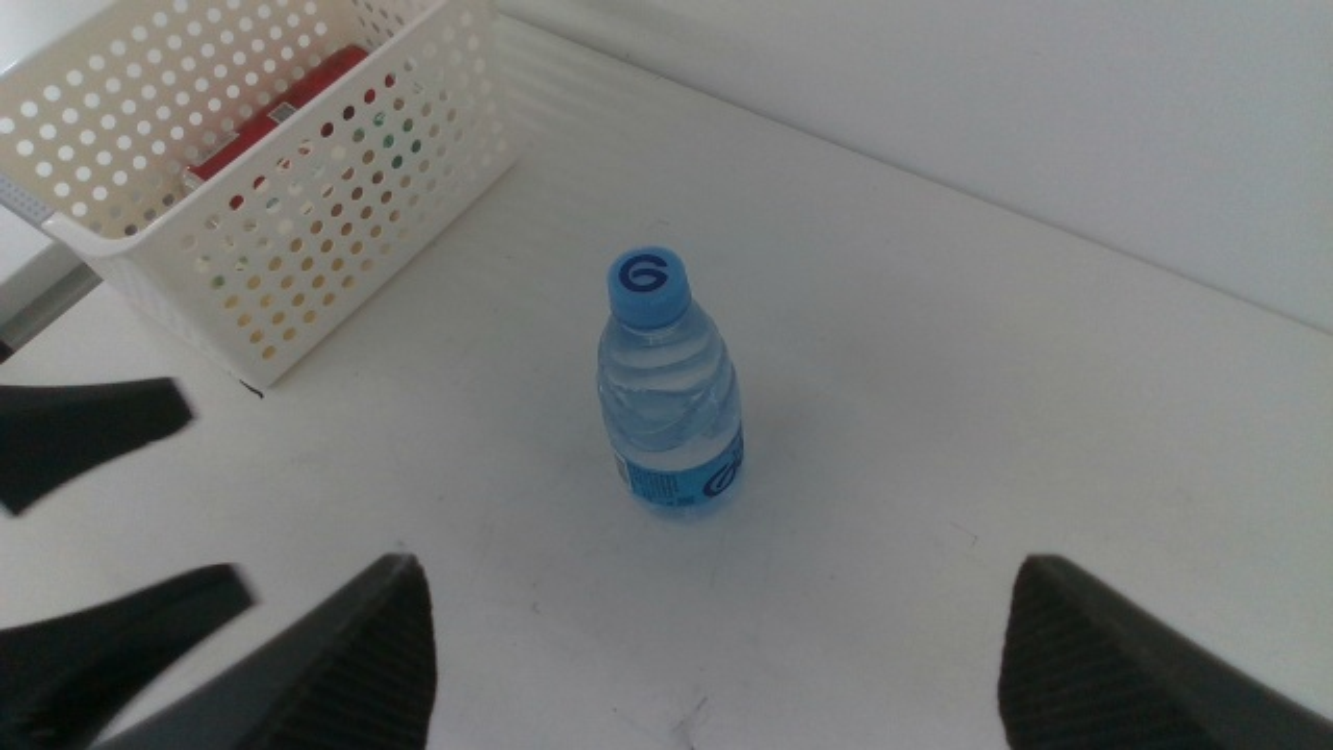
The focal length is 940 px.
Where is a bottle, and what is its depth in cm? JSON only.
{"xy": [671, 390], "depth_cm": 38.6}
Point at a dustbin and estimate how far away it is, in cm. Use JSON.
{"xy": [357, 190], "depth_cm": 53.1}
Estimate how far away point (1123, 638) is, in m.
0.093
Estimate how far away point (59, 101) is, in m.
0.536
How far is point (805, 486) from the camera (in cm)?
48.6
